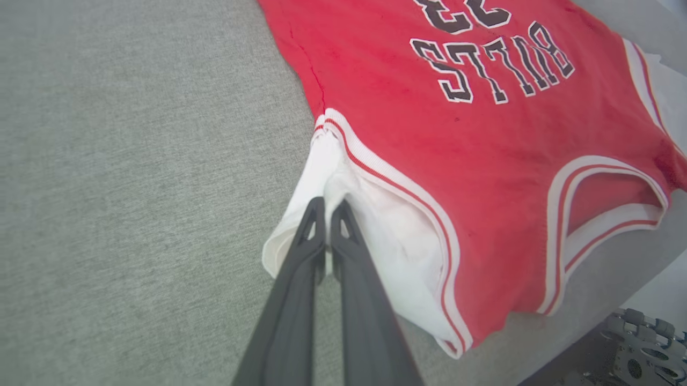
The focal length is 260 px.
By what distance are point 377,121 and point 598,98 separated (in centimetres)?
22.3

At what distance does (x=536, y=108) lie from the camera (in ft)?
0.687

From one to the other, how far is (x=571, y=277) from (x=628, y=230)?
0.073 metres

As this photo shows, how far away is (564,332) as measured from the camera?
16.1cm

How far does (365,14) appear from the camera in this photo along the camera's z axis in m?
0.230

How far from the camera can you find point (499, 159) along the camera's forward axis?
7.26 inches

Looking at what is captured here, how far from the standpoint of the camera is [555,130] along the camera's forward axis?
0.204m

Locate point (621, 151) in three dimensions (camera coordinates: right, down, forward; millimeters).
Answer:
(238, -28, 211)

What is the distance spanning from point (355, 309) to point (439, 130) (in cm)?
15.8

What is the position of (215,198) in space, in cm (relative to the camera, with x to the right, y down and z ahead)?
(-7.3, 0.8, 14.9)

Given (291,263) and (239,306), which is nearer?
(291,263)

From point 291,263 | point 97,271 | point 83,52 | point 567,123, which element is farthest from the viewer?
point 567,123

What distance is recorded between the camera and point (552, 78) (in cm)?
22.7

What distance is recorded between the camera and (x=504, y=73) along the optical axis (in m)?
0.218

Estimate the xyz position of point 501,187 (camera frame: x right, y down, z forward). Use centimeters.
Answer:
(10.7, 0.2, 17.5)

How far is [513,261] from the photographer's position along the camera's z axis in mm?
155

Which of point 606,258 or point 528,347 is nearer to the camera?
point 528,347

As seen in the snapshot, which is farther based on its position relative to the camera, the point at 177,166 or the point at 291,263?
the point at 177,166

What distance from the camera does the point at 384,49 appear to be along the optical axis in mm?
211

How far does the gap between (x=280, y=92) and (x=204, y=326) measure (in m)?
0.148

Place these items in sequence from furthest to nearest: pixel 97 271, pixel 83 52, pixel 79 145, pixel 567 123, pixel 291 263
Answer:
pixel 567 123 → pixel 83 52 → pixel 79 145 → pixel 97 271 → pixel 291 263

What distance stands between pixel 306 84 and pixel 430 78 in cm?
9.7

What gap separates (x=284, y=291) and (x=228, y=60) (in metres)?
0.184
